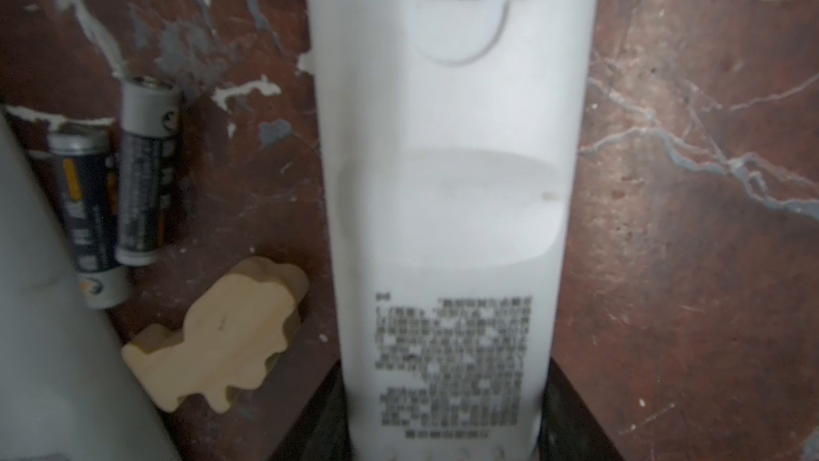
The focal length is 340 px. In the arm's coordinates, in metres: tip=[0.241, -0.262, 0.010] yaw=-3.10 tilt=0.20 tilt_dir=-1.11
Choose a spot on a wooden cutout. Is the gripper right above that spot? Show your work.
Wooden cutout: pixel (242, 321)
Spot straight below the gripper: (444, 380)
Offset right in the image ≈ -0.051 m
Offset up in the image ≈ 0.018 m
Image right, in the arm's axes = (cos(yaw), sin(yaw)) = (cos(-3.10), sin(-3.10)) = (-0.999, -0.042)
Image up, in the arm's axes = (-sin(yaw), cos(yaw)) = (0.042, -0.999)
Move = offset right × image right + offset up × image up = -0.051 × (-0.999, -0.042) + 0.018 × (0.042, -0.999) = (0.052, -0.016) m
New position = tip + move = (0.241, -0.262) + (0.052, -0.016) = (0.293, -0.278) m
Distance to move = √(0.052² + (-0.016)²) = 0.054 m
Lined up (within 0.02 m)? 0.054 ≥ 0.02, so no
